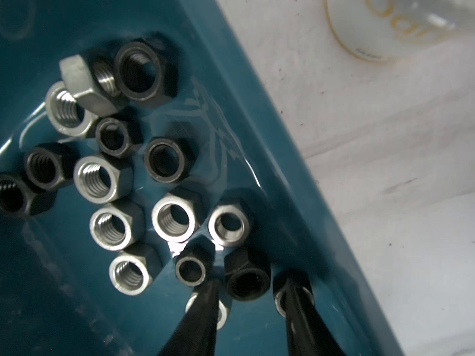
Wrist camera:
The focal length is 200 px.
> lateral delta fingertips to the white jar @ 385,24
Right 40 mm.
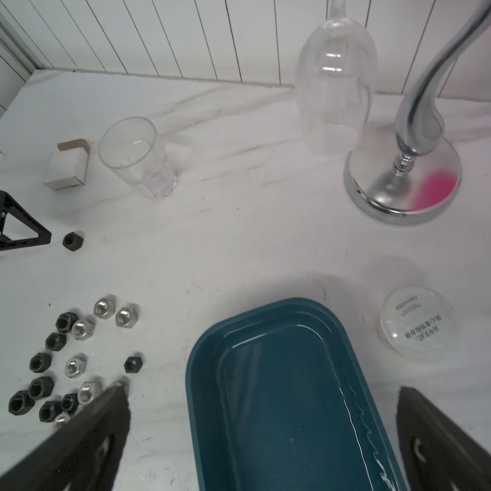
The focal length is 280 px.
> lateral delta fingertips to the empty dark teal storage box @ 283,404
Right 20 mm.
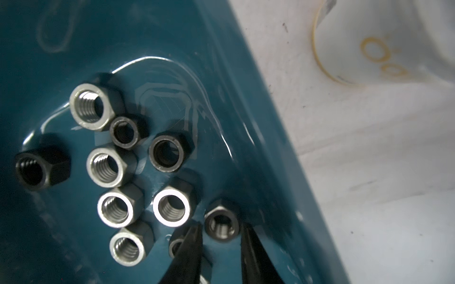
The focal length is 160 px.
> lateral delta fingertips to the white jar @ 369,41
Right 46 mm.
